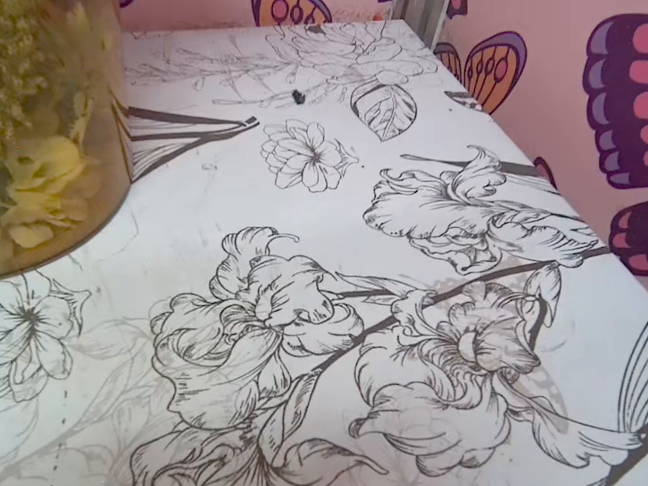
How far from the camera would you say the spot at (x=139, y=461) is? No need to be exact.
about 17 centimeters

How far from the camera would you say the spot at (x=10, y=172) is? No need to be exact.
about 19 centimeters

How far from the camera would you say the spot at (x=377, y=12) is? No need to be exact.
about 46 centimeters

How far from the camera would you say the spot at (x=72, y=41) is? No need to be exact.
about 18 centimeters

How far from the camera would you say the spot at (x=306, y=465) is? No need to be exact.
about 18 centimeters

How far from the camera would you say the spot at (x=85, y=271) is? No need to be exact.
about 22 centimeters

